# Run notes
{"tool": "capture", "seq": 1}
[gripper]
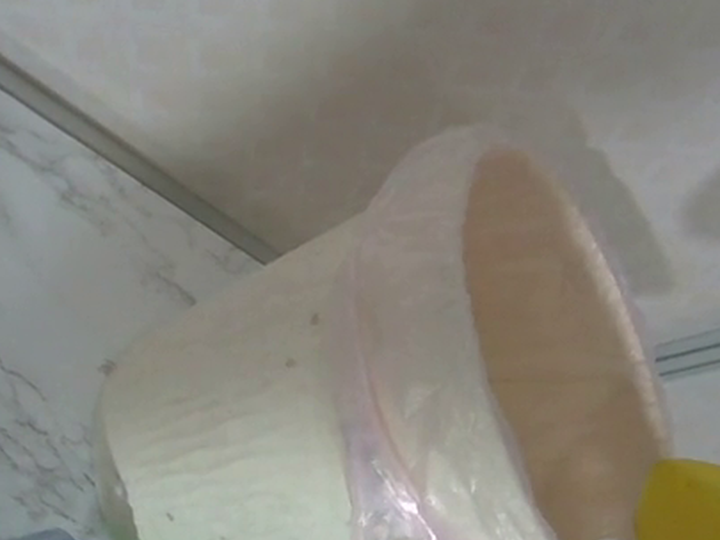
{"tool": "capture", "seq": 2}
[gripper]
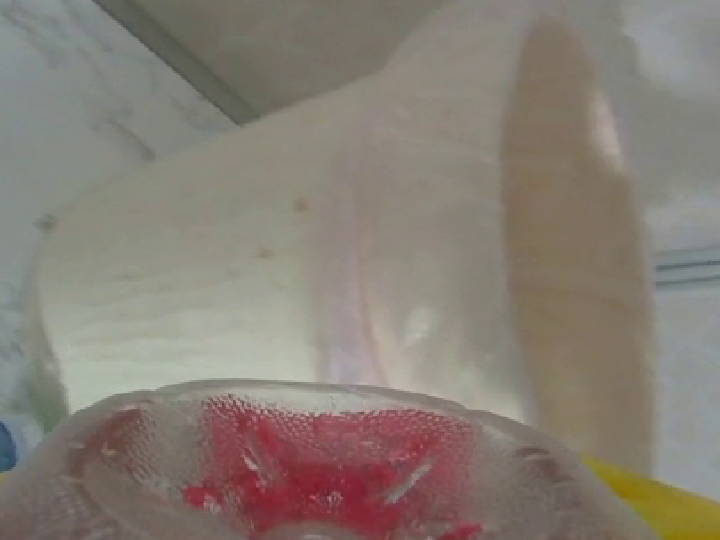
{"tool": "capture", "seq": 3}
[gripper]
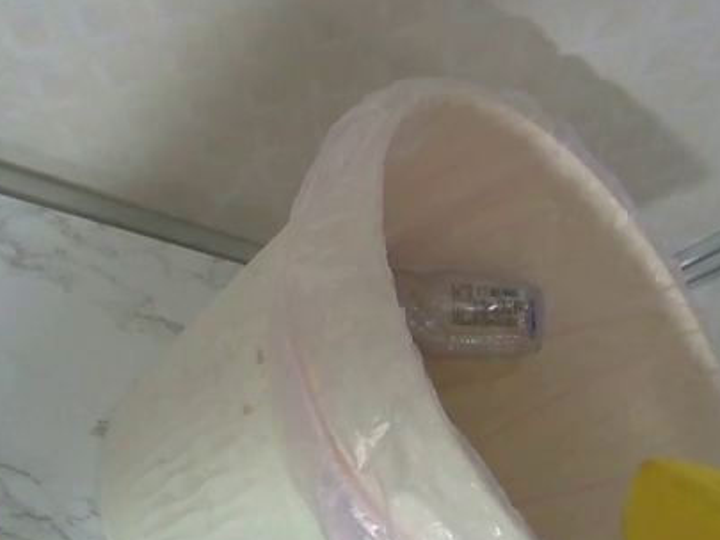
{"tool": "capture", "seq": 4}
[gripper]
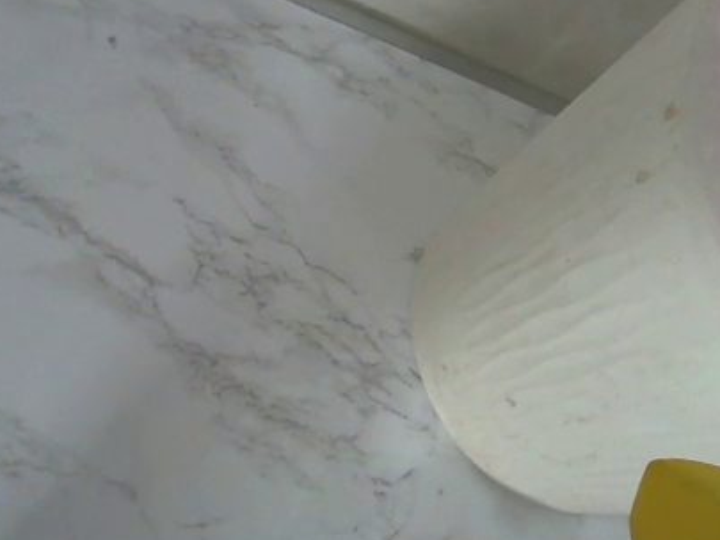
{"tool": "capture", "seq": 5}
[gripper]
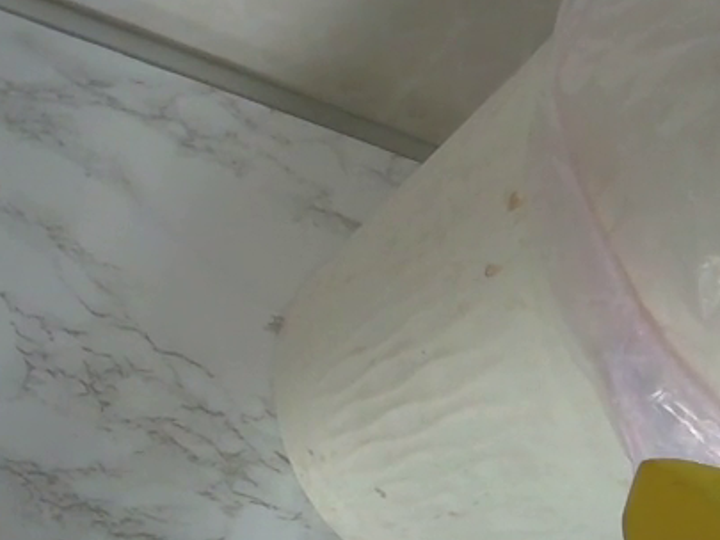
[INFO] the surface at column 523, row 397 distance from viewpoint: 239 mm
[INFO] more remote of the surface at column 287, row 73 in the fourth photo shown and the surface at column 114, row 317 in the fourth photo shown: The surface at column 287, row 73 in the fourth photo shown
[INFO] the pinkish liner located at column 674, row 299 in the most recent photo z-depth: 184 mm
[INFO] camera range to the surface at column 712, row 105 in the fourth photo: 242 mm
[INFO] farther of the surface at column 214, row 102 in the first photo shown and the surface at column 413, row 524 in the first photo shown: The surface at column 214, row 102 in the first photo shown
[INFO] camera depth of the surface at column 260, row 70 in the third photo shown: 475 mm
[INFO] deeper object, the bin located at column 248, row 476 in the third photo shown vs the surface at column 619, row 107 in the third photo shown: The surface at column 619, row 107 in the third photo shown
